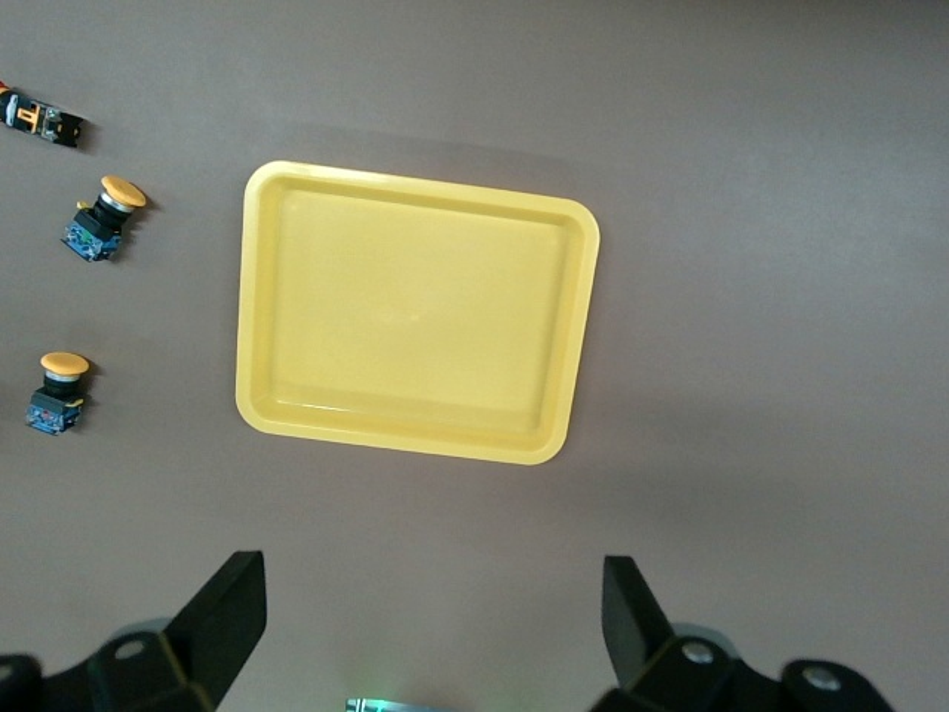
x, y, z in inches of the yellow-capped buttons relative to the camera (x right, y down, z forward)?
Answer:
(-16.4, 1.3, 22.2)
